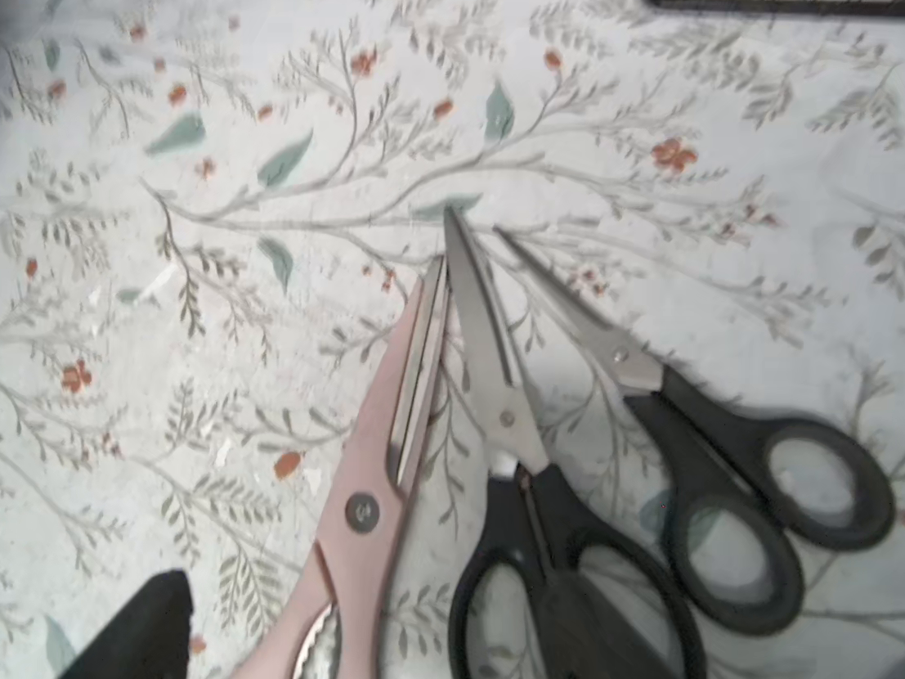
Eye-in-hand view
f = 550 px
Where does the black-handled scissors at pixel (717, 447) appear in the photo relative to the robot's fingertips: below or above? The black-handled scissors at pixel (717, 447) appears above the robot's fingertips in the photo.
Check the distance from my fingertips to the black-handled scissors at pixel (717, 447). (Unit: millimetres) 128 mm.
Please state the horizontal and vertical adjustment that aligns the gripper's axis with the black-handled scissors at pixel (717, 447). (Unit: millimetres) Move 104 mm to the right and 28 mm down.
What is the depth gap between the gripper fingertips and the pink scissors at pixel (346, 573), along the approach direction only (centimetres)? Still 5.8 cm.
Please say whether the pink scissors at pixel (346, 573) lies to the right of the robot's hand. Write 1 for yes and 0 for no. 0
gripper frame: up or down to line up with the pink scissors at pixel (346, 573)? In the tool frame, pointing straight at the pink scissors at pixel (346, 573) requires the gripper to move down.
